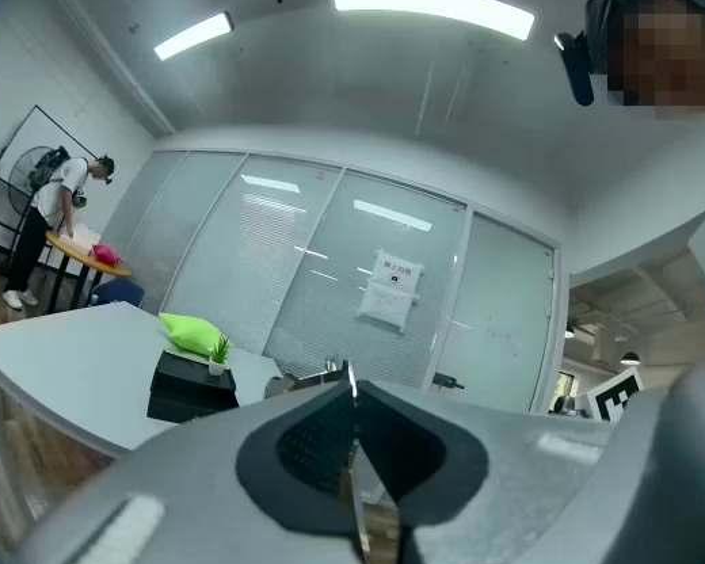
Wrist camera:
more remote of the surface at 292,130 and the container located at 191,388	surface at 292,130
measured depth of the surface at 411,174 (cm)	156.7
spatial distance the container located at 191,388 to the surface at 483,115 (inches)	123.2
